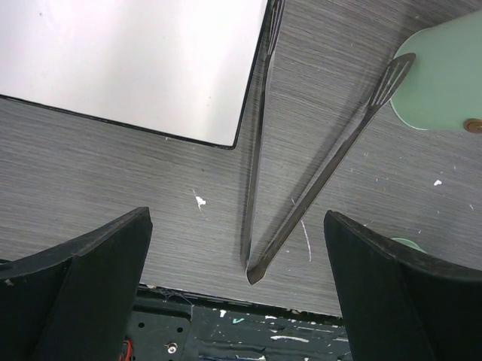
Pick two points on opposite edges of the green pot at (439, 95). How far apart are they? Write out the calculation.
Physical size ≈ 9.4 cm
Edge pixels: (436, 26), (436, 128)
Size in the image = 128 - 26 = 102 px
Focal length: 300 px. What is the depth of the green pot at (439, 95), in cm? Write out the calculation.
Distance from the camera = focal length × physical size / size in the image = 300 × 9.4 / 102 = 27.6 cm
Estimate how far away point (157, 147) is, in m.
0.28
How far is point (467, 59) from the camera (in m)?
0.22
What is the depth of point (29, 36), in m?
0.23
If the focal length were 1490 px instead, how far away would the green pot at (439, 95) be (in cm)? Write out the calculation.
Distance from the camera = focal length × physical size / size in the image = 1490 × 9.4 / 102 = 137.3 cm
